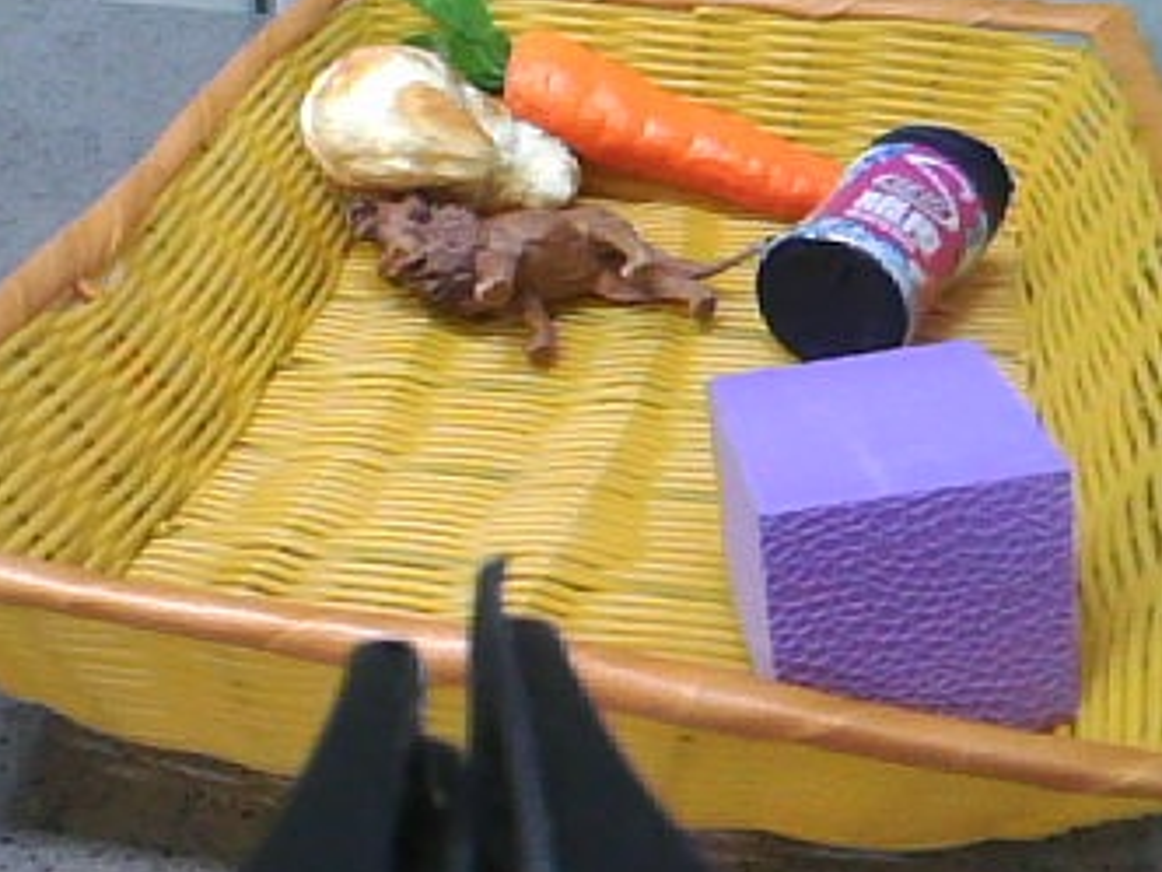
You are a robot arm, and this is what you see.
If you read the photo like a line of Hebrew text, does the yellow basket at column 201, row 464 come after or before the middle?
after
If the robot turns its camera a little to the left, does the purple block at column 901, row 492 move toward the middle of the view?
no
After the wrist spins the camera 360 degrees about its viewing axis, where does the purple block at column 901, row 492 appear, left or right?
right
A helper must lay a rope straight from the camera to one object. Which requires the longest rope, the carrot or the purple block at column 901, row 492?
the carrot
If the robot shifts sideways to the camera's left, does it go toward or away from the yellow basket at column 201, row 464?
toward
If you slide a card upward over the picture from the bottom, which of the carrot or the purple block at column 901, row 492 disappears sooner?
the purple block
